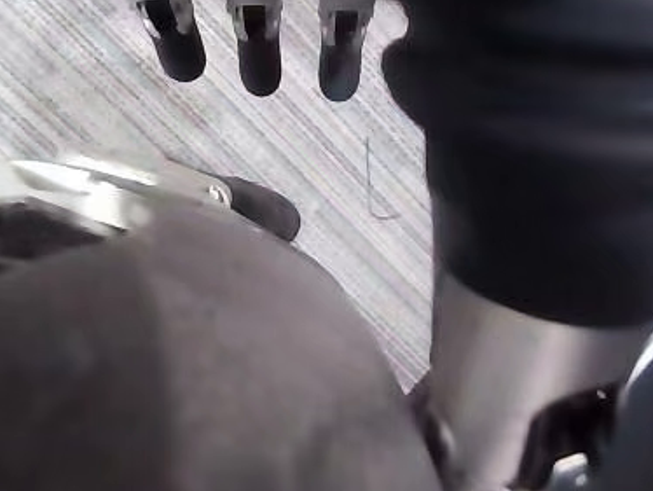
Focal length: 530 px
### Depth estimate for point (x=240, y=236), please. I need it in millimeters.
146 millimeters

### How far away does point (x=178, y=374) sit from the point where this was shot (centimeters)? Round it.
9 centimeters

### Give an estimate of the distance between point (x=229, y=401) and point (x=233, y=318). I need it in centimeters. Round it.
2 centimeters

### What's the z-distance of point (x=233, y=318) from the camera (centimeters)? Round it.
11 centimeters

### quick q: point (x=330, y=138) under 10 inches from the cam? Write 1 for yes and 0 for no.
0

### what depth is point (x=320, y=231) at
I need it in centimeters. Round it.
61 centimeters

